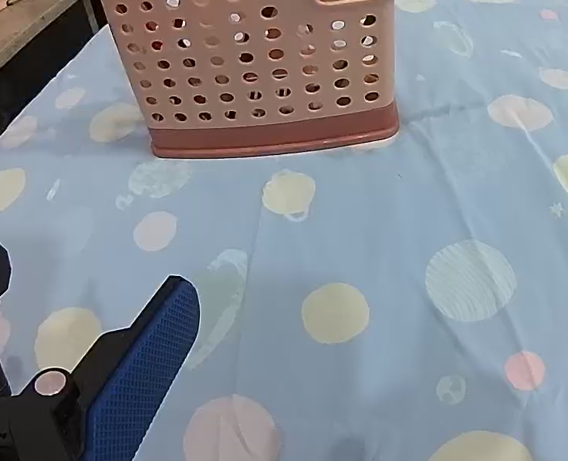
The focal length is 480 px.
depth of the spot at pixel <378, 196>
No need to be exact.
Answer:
28 cm
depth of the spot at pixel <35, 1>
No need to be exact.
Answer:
61 cm
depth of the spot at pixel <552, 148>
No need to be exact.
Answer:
27 cm
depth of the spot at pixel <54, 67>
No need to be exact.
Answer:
70 cm
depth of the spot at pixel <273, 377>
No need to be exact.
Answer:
22 cm
